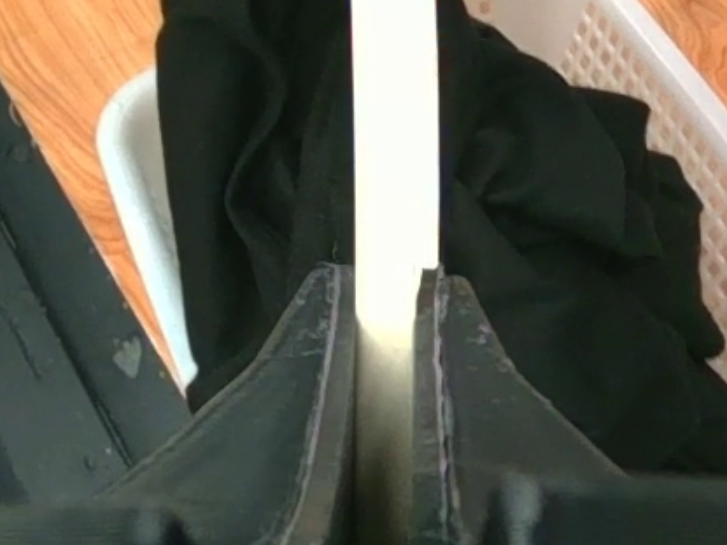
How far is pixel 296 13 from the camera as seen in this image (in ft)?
1.302

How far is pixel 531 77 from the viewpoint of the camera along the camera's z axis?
400 mm

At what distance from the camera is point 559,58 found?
0.594 m

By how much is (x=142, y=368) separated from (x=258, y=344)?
0.628 ft

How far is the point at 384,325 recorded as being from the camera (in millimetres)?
124

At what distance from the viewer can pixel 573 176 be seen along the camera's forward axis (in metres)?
0.397

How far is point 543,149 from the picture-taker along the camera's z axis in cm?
39.8

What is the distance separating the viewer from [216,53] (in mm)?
398

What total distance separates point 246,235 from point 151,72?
0.155m

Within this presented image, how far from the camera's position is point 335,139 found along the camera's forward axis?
15.49 inches

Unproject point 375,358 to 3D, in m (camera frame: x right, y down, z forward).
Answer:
(0.001, 0.009, 0.122)

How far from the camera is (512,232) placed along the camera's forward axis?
0.399 metres

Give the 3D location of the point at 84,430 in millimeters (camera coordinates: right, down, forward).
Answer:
(-137, 76, 569)

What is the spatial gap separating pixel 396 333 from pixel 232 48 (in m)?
0.292

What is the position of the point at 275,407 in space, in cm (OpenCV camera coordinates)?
(-0.7, 1.1, 9.8)

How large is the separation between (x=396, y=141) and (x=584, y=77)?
1.561ft
